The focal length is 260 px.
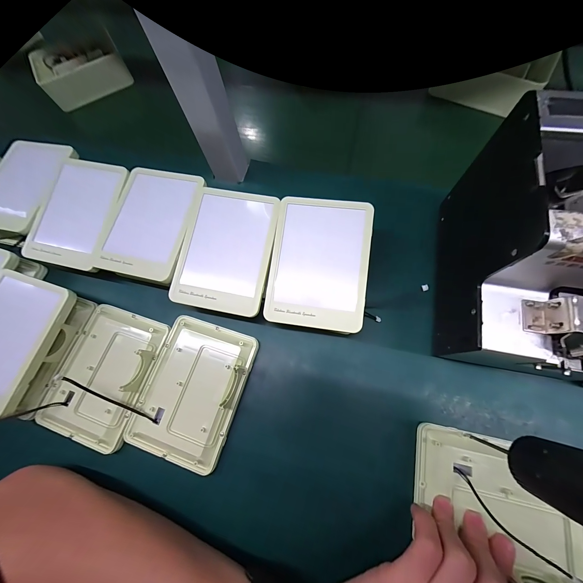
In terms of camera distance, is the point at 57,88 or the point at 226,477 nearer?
the point at 226,477

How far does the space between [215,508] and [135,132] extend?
25.42 inches

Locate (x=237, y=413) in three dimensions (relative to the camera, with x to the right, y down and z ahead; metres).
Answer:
(-0.056, 0.127, 0.270)

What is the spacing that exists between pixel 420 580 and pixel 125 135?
0.74 m

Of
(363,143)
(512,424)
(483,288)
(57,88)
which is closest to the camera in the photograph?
(483,288)

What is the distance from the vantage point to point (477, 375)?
25.9cm

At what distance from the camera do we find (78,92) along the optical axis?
18.45 inches

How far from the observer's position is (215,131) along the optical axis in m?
0.29

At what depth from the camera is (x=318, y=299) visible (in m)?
0.28

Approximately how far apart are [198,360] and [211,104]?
0.26 meters

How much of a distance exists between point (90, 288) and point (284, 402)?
0.33m

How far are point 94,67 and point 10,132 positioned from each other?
18.1cm

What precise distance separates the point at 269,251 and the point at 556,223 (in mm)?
218

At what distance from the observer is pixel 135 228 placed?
346mm

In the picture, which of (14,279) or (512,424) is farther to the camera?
(14,279)

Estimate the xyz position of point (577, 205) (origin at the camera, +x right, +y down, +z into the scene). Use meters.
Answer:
(0.216, -0.065, 0.196)

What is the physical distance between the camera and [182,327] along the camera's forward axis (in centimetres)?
28.7

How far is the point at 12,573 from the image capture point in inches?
7.06

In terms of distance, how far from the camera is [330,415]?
27.3 centimetres

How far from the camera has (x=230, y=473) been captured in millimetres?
252

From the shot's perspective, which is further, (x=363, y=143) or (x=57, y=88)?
(x=57, y=88)

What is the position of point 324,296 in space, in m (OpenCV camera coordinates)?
(0.036, 0.005, 0.282)

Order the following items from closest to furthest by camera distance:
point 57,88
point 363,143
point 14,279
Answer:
point 14,279, point 363,143, point 57,88
